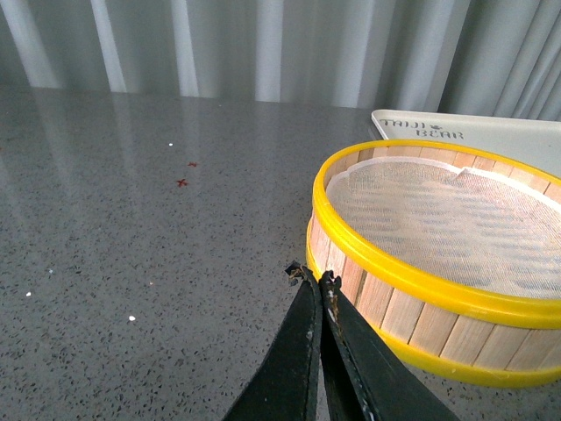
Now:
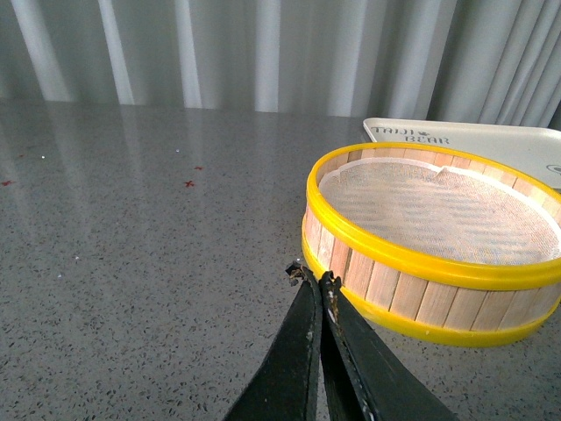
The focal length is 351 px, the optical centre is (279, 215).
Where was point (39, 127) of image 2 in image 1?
[22, 116]
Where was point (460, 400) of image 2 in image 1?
out of view
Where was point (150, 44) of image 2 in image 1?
[143, 27]
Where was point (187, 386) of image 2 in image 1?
out of view
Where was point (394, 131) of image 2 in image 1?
[405, 124]
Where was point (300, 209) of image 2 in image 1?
[304, 213]
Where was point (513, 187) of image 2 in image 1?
[544, 193]
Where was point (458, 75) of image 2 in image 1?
[473, 65]
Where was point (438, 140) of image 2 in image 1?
[452, 135]
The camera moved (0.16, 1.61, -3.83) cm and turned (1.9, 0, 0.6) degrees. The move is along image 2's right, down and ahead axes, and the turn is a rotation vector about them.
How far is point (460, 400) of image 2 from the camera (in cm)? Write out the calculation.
Match in image 1: out of view, so can't triangulate
Depth ≈ 20.7 cm
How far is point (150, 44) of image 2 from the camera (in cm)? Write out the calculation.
Match in image 1: (143, 27)
Lens distortion: small
Without the rotation = (143, 27) rotated by (-1.9, 0, -0.6) degrees = (143, 43)
Disparity in x = 143 - 150 = -7 px, too small to triangulate
Depth ≈ 67.5 cm
